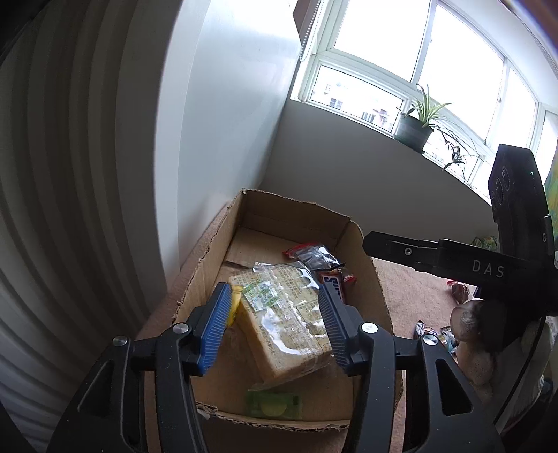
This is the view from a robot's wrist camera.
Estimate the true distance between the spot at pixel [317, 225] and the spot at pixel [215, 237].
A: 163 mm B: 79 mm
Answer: A
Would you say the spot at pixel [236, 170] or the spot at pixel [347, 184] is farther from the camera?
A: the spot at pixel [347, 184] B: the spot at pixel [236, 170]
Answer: A
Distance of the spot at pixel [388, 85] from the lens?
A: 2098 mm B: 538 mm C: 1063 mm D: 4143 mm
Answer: C
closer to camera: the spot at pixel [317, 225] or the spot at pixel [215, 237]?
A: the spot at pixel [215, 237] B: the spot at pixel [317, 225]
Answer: A
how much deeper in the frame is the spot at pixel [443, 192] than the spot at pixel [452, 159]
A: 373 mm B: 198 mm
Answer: B
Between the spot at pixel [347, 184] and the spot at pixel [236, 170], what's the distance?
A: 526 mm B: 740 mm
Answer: A
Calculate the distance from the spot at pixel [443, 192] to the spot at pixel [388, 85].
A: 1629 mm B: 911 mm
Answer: B
